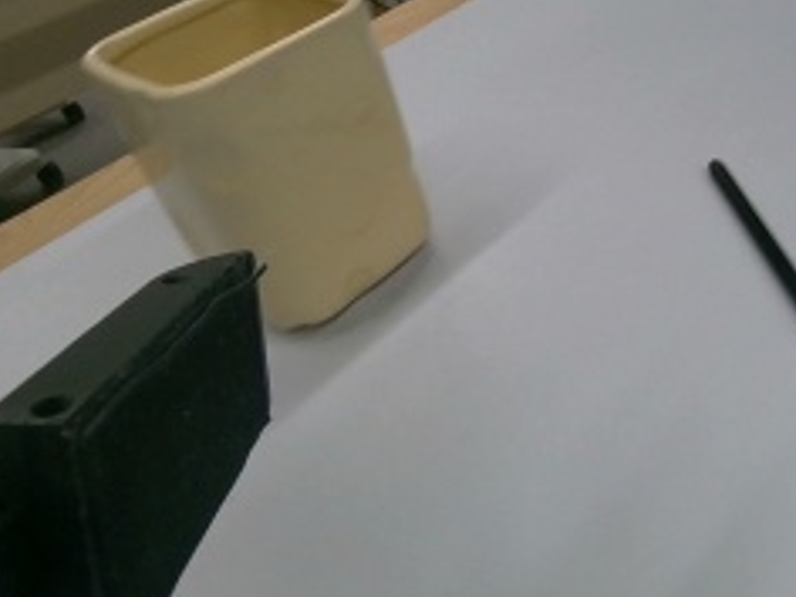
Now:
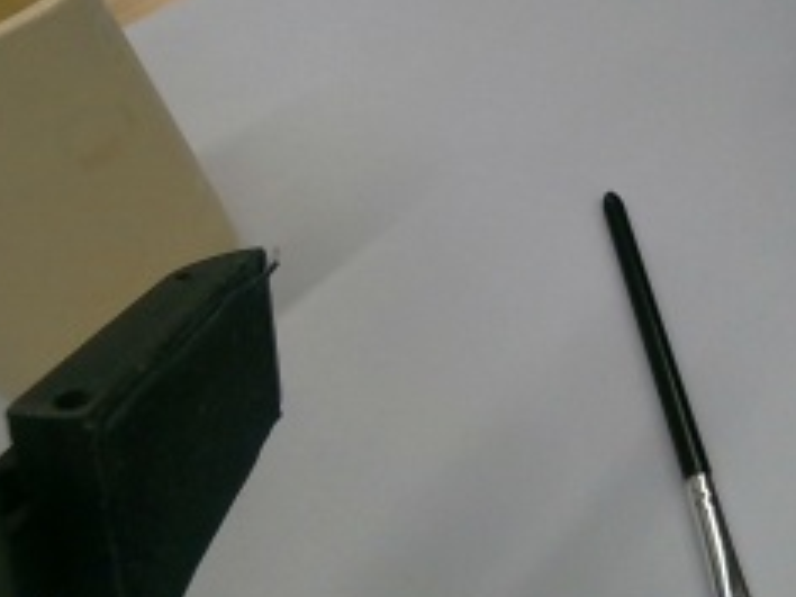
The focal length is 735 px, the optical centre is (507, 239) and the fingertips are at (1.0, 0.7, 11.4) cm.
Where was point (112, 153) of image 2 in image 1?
[368, 123]
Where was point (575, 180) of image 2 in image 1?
[679, 157]
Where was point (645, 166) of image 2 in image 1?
[733, 144]
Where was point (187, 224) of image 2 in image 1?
[404, 196]
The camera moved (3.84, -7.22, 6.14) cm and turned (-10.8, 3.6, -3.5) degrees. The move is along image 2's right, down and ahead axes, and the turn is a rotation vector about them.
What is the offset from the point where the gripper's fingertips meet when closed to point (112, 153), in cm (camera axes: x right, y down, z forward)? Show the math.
Same point in image 1: (368, 123)
Lens distortion: small
With the camera's turn undone = (368, 123) rotated by (10.8, -3.6, 3.5) degrees = (323, -38)
Shift in x = 323 - 112 = 211 px
Pixels from centre = 323 - 507 = -184 px
Depth = (focal length * move right - pixels from centre * move ahead) / shift = (735 * 3.84 - (-184) * 6.14) / 211 = (2822.4 - (-1129.76)) / 211 = 3952.16 / 211 = 18.7 cm
Right of the camera = (x - centre x) * depth / focal length = (112 - 507) * 18.7 / 735 = -10.0 cm
Down from the camera = (y - centre y) * depth / focal length = (153 - 239) * 18.7 / 735 = -2.2 cm
From the fingertips = (right, down, depth) - fingertips = (-10.0, -2.2, 18.7) - (1.0, 0.7, 11.4) = (-11.0, -2.9, 7.3) cm
If I closed now, would that point be between the fingertips? no
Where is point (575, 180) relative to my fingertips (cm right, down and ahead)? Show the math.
Same point in image 1: (679, 157)
Lens distortion: small
With the camera's turn undone = (679, 157) rotated by (10.8, -3.6, 3.5) degrees = (646, 24)
Shift in y = 24 - 180 = -156 px
Pixels from centre = 24 - 239 = -215 px
Depth = (focal length * move down - pixels from centre * move ahead) / shift = (735 * (-7.22) - (-215) * 6.14) / (-156) = (-5306.7 - (-1320.1)) / (-156) = -3986.6 / (-156) = 25.6 cm
Right of the camera = (x - centre x) * depth / focal length = (575 - 507) * 25.6 / 735 = 2.4 cm
Down from the camera = (y - centre y) * depth / focal length = (180 - 239) * 25.6 / 735 = -2.1 cm
From the fingertips = (right, down, depth) - fingertips = (2.4, -2.1, 25.6) - (1.0, 0.7, 11.4) = (1.4, -2.8, 14.2) cm
If I closed now, would that point be between the fingertips? no
